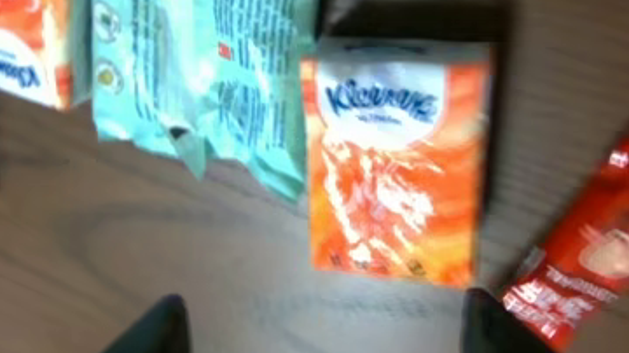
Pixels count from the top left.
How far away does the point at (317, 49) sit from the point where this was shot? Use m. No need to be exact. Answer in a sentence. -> In camera coordinates, the point at (317, 49) has a depth of 0.16 m.
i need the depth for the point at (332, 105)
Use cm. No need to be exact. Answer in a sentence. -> The distance from the camera to the point at (332, 105) is 16 cm.
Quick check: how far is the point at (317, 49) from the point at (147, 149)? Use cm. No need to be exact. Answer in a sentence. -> The actual distance between the point at (317, 49) and the point at (147, 149) is close to 8 cm.
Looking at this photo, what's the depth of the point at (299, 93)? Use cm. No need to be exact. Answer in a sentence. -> The point at (299, 93) has a depth from the camera of 18 cm.
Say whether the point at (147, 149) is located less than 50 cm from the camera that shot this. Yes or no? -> yes
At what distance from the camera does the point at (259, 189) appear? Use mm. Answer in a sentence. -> The estimated depth of the point at (259, 189) from the camera is 218 mm.
